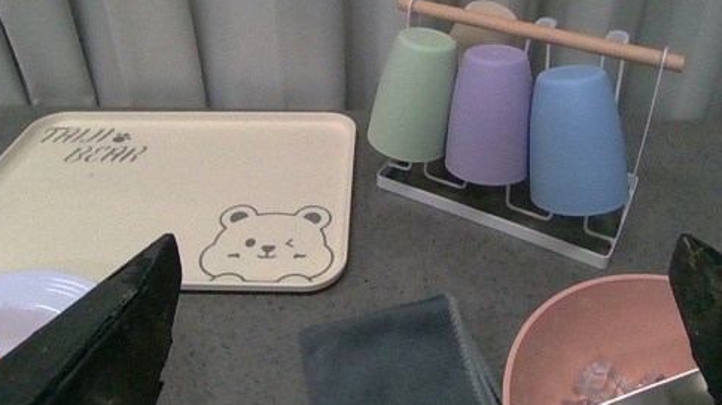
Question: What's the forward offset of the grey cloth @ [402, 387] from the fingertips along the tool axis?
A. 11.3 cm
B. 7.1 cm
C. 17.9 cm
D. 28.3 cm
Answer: C.

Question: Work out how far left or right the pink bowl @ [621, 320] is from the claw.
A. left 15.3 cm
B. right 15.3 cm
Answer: B.

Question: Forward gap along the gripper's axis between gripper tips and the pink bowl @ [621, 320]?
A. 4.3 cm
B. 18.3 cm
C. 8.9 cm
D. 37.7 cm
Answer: B.

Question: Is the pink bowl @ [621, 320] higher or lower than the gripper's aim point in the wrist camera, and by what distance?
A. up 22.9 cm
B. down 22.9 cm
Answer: B.

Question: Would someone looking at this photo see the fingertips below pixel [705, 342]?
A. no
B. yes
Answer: A.

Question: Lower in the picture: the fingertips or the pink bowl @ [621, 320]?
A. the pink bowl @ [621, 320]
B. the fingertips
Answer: A.

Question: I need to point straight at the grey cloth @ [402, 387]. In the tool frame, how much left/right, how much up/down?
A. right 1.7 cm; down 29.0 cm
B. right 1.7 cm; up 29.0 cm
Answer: A.

